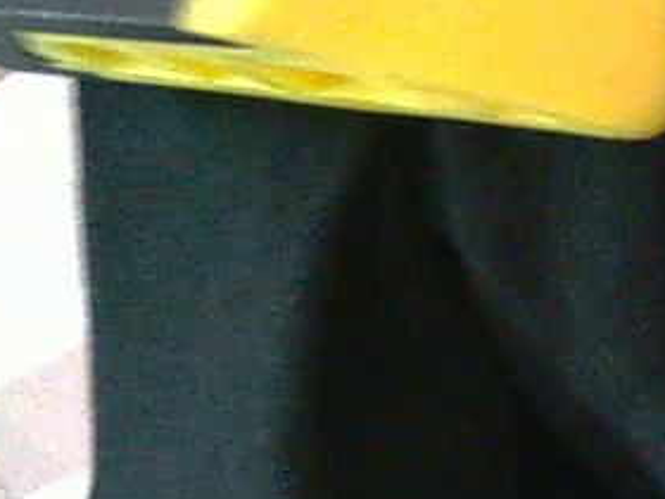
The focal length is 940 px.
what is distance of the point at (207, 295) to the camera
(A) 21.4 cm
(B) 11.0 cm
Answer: (B)
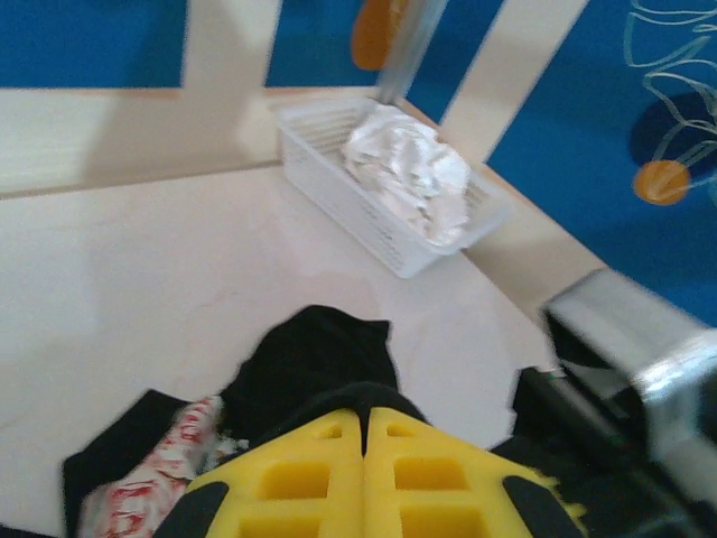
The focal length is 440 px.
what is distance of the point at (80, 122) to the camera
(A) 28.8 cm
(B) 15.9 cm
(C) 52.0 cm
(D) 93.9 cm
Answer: (C)
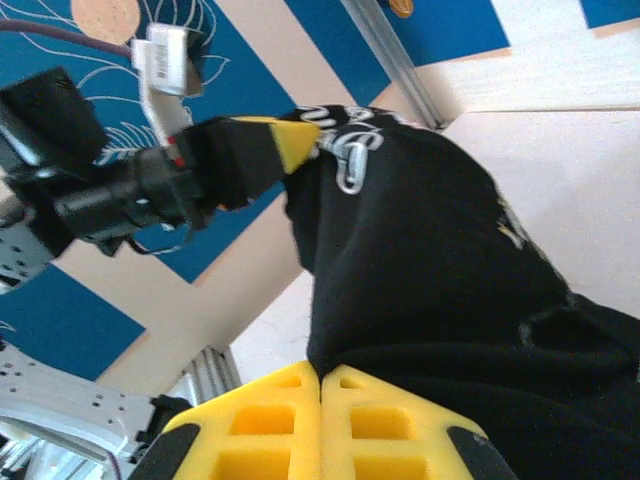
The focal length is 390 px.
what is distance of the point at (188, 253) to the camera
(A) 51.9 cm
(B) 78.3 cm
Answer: (B)
